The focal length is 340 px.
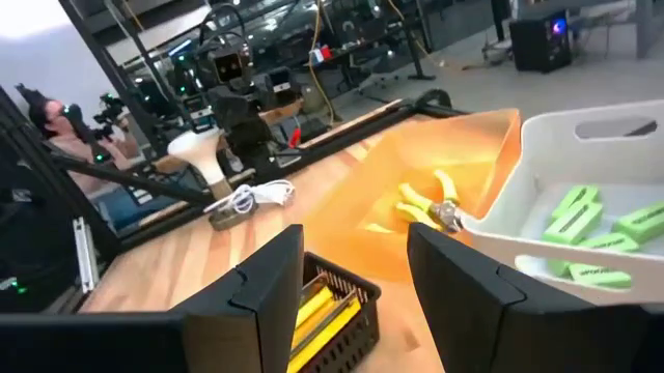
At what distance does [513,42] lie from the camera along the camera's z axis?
3223mm

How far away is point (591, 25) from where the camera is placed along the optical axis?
9.351ft

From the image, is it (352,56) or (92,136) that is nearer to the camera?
(92,136)

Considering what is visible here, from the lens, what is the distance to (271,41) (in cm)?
454.8

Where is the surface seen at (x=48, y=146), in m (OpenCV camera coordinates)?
(-0.523, -0.069, 0.624)

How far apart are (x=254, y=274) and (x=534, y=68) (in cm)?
377.2

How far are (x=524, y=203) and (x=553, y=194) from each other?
0.115 ft

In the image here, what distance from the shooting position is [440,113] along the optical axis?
2.226ft

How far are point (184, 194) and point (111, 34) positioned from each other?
428.9 centimetres

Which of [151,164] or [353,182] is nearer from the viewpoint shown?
[353,182]

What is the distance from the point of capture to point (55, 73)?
305.9cm

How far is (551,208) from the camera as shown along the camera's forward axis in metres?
0.330

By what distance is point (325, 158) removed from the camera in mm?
740

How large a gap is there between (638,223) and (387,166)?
294 millimetres

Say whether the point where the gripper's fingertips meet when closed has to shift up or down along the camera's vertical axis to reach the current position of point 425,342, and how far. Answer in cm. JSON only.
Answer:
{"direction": "down", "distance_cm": 10.5}

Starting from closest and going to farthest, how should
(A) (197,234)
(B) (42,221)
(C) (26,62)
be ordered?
1. (A) (197,234)
2. (B) (42,221)
3. (C) (26,62)

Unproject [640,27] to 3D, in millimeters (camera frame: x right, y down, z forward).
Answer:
(2270, -1140, 2457)

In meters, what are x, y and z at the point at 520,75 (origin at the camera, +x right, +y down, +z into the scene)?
(1.833, -1.045, 3.234)

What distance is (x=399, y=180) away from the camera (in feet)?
1.672

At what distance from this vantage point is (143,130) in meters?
1.830

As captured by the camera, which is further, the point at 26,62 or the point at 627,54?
the point at 26,62

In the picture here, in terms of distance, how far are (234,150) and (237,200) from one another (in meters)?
0.147

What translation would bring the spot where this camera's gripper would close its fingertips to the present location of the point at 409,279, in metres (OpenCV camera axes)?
(0.064, 0.071, 0.209)

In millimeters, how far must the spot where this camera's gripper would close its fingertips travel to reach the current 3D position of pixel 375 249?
227

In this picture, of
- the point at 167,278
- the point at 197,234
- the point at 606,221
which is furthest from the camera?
the point at 197,234

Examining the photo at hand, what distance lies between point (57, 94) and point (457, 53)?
478.4 centimetres

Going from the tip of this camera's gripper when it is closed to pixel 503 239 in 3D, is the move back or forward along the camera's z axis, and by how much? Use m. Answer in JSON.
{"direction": "forward", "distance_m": 0.130}
